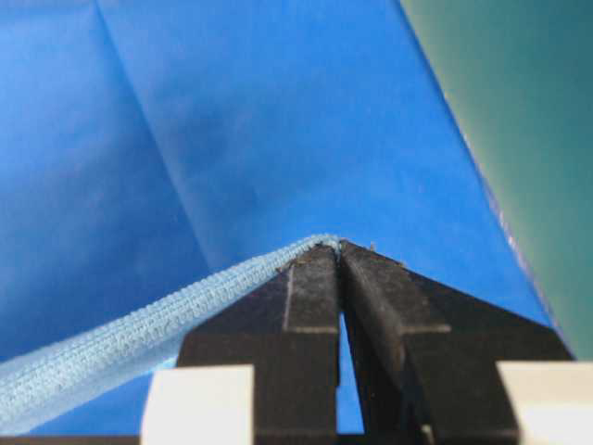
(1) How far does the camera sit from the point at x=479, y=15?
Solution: The distance from the camera to the point at x=479, y=15 is 38.4 cm.
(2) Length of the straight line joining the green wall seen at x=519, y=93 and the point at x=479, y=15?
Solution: In the real scene, the green wall seen at x=519, y=93 and the point at x=479, y=15 are separated by 5.7 cm, point to point.
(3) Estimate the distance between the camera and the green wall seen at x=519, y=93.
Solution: The scene depth at the green wall seen at x=519, y=93 is 37.4 cm.
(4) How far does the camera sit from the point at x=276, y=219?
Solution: In camera coordinates, the point at x=276, y=219 has a depth of 32.4 cm.
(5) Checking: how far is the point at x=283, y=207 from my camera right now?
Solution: The distance from the camera to the point at x=283, y=207 is 32.6 cm.
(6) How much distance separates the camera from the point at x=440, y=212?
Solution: From the viewpoint of this photo, the point at x=440, y=212 is 34.2 cm away.
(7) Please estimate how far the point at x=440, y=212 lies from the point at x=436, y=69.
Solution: The distance separating the point at x=440, y=212 and the point at x=436, y=69 is roughly 9.2 cm.
